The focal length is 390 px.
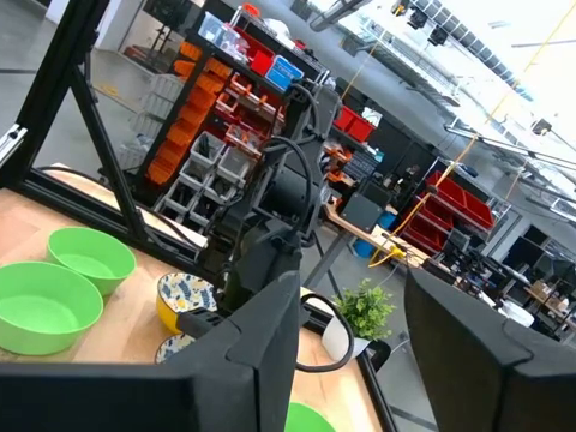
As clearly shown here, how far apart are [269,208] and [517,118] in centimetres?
528.2

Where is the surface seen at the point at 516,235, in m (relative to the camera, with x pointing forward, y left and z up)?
(4.986, -3.058, -0.264)

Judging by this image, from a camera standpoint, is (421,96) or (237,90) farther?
(421,96)

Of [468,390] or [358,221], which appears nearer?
[468,390]

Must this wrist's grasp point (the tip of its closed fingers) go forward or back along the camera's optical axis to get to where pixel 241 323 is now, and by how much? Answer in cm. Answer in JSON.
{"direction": "back", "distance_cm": 3.5}

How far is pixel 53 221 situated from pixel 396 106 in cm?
498.3

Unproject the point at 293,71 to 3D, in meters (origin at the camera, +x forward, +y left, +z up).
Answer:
(2.251, -0.035, 0.837)

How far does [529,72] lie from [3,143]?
16.734ft

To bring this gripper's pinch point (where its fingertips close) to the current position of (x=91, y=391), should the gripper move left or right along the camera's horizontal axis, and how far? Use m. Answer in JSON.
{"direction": "left", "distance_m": 0.035}

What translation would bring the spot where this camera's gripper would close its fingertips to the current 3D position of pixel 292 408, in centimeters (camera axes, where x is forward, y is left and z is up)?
(41.8, 1.1, -24.3)

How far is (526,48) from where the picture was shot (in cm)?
409.5

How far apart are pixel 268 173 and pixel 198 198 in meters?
2.117

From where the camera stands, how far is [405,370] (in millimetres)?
2952

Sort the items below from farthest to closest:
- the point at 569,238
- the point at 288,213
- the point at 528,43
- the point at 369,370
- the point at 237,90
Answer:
the point at 569,238 → the point at 528,43 → the point at 237,90 → the point at 369,370 → the point at 288,213

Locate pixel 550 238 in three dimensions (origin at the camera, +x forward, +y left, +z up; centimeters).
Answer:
(499.2, -353.7, -29.9)

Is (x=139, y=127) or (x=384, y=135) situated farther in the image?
(x=384, y=135)

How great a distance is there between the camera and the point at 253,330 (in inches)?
2.75

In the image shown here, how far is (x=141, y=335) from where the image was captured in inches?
21.43

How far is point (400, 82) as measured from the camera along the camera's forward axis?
503.3cm

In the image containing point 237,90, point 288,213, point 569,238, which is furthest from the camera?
point 569,238

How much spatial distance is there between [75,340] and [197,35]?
2500 millimetres

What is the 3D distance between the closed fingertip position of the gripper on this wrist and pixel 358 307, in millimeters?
651

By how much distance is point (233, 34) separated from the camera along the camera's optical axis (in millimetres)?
2680

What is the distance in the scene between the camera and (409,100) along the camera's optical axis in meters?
5.045

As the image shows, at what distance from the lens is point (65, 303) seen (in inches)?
19.78

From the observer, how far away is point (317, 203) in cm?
47.5

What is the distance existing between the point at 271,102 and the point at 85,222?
73.03 inches
